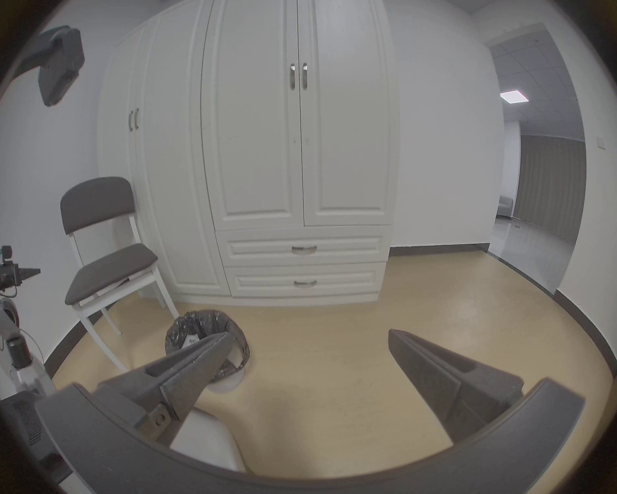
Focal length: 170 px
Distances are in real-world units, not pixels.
1. Determine the distance from point (322, 159) to point (407, 270).
41 inches.
2. distance camera point (322, 159)
24 inches.
3. Looking at this photo, what's the depth of point (407, 270)?
47 inches.
4. How far off is point (183, 154) from whoever took this picture?
22 inches.
5. Depth-wise, point (369, 384) or point (216, 264): which comes first?
Point (369, 384).
